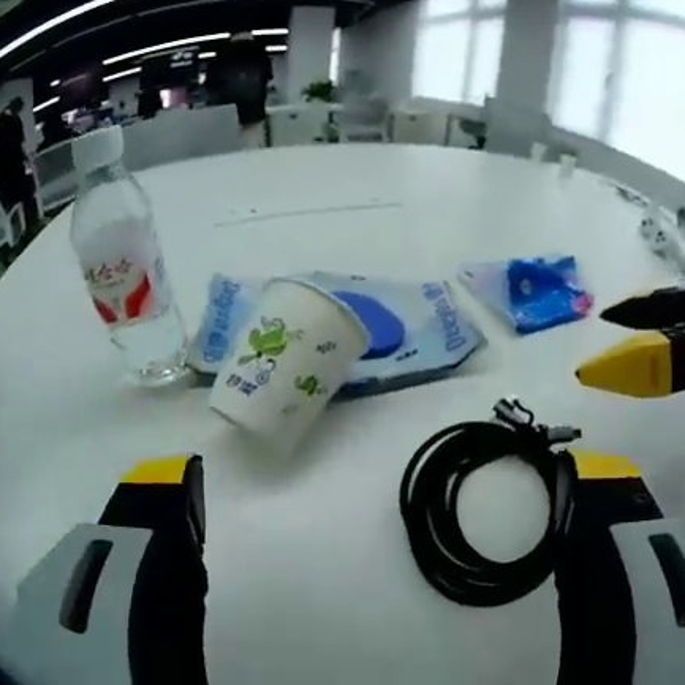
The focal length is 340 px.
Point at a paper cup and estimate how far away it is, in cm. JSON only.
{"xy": [293, 356], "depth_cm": 16.4}
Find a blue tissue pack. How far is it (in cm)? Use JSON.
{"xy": [535, 293], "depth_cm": 32.4}
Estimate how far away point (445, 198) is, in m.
0.582
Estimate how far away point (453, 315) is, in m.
0.265
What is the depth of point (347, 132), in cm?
279.8
